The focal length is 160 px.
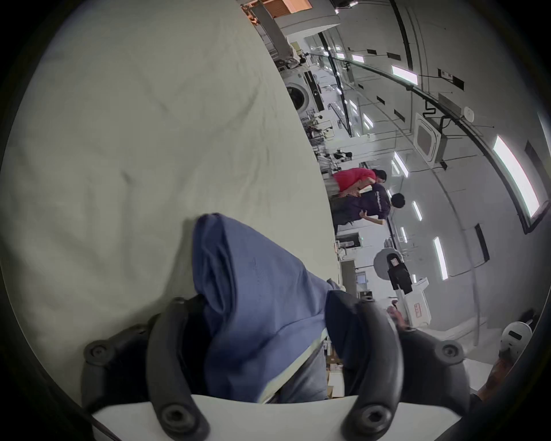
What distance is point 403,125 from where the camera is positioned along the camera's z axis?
18.157 ft

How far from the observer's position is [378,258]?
3.61 meters

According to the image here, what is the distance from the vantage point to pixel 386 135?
5795 millimetres

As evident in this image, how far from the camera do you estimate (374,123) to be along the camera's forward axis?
6310 millimetres

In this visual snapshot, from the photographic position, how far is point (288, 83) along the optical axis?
146.2 centimetres

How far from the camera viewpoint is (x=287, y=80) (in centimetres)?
143.1

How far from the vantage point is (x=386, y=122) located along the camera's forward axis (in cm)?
589.7

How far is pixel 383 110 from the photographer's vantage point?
6.59 m
